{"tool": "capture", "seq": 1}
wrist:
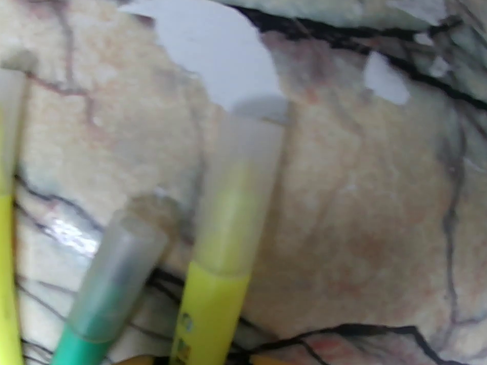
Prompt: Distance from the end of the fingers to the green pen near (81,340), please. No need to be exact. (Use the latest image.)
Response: 38 mm

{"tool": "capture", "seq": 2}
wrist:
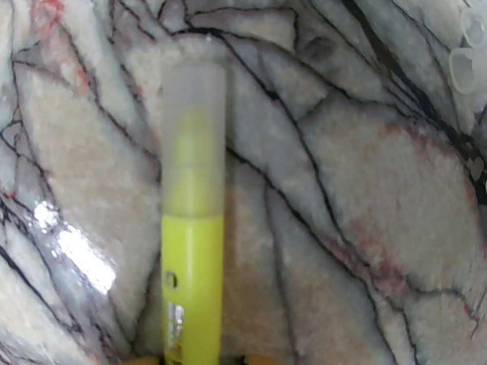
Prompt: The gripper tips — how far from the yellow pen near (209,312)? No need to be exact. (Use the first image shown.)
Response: 20 mm

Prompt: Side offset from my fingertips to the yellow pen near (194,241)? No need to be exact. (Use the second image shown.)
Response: left 5 mm

